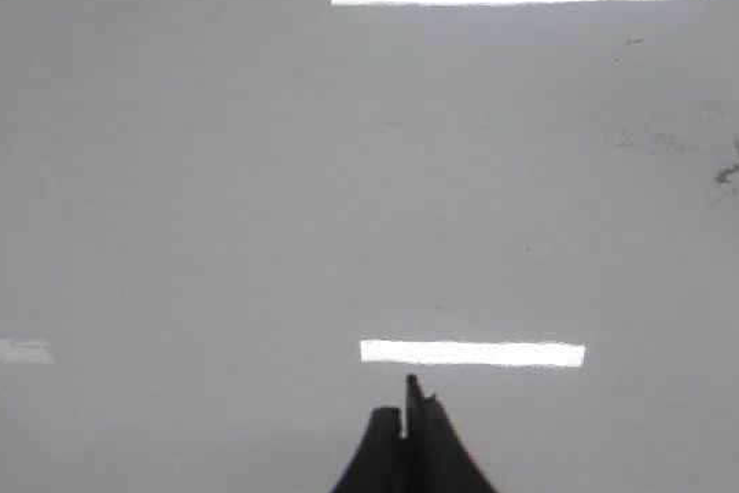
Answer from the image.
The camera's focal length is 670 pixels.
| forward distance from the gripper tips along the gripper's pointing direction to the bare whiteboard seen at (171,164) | 25.6 cm |
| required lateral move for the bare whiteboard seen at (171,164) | Left |
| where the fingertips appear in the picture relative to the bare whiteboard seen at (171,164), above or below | Below |
